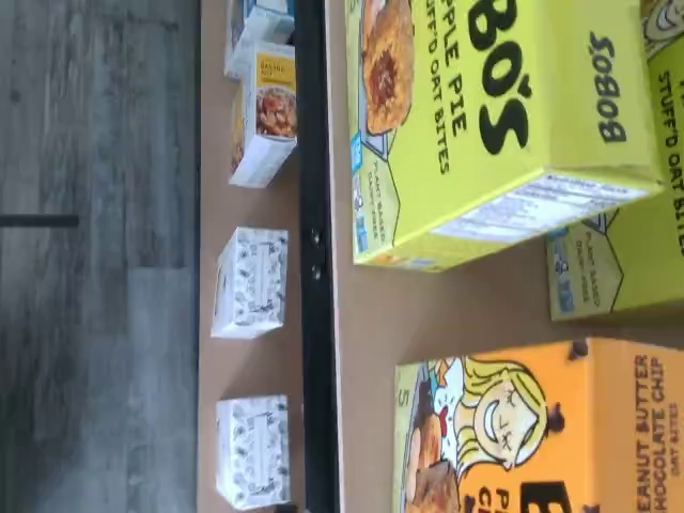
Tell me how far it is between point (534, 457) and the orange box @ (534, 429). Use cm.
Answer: 0.9cm
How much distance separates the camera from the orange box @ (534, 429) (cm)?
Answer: 20.0cm
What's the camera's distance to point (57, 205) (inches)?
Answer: 38.4in
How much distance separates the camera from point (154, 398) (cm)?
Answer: 96.4cm
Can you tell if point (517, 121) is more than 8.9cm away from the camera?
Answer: Yes
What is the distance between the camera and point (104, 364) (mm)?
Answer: 950mm
